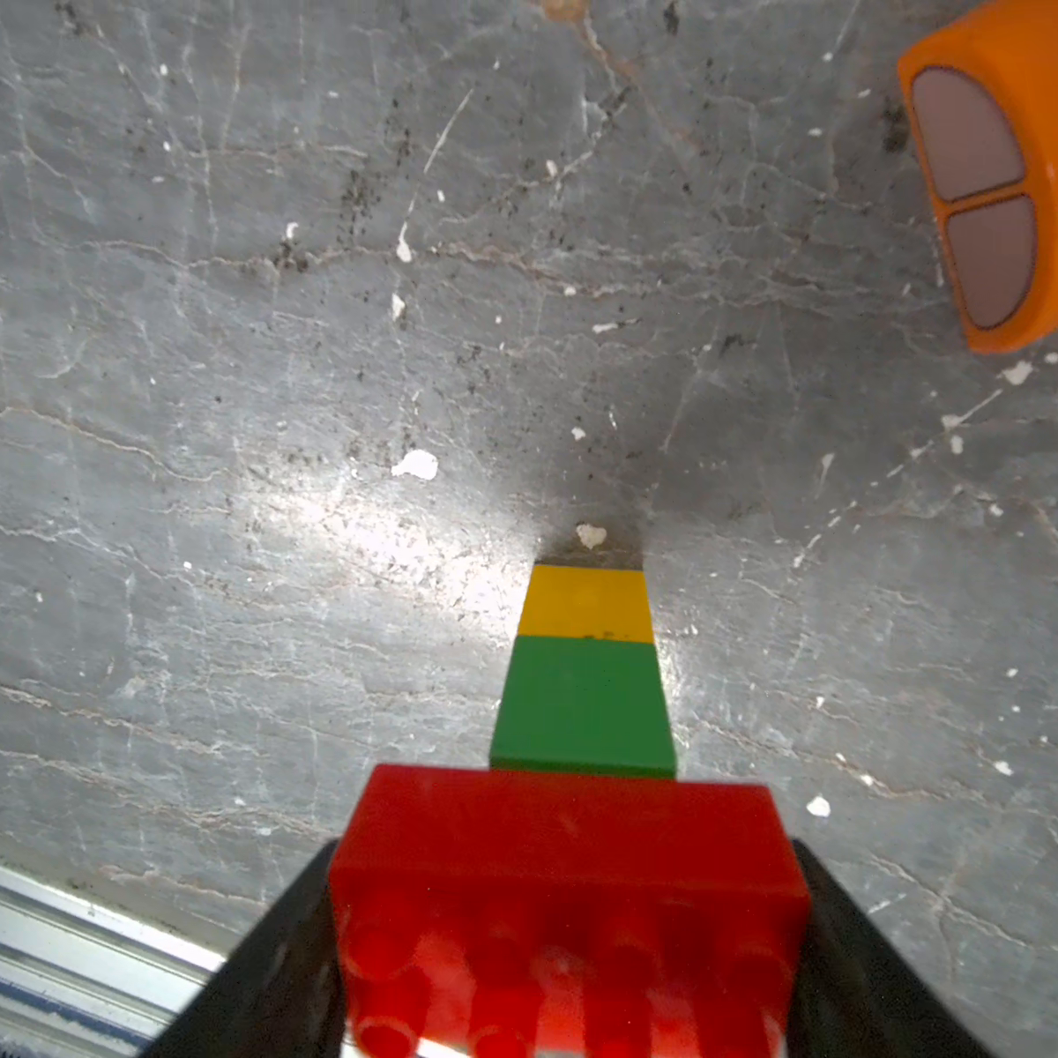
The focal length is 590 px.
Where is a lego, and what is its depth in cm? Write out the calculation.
Position in the image: (557, 912)
Edges: (333, 911), (808, 911)
Span in pixels = 808 − 333 = 475 px
Real span ≈ 6.3 cm
Depth = focal length × real span / span in pixels = 590 × 6.3 / 475 = 7.8 cm
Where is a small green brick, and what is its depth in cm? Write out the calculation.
Position in the image: (580, 718)
Edges: (502, 701), (666, 711)
Span in pixels = √((666 − 502)² + (711 − 701)²) = 164 px
Real span ≈ 3.1 cm
Depth = focal length × real span / span in pixels = 590 × 3.1 / 164 = 11.2 cm
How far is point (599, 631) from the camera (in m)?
0.14
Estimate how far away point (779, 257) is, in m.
0.14
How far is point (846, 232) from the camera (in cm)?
14.0
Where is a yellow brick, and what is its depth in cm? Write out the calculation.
Position in the image: (580, 604)
Edges: (526, 599), (649, 607)
Span in pixels = √((649 − 526)² + (607 − 599)²) = 123 px
Real span ≈ 3.1 cm
Depth = focal length × real span / span in pixels = 590 × 3.1 / 123 = 14.9 cm
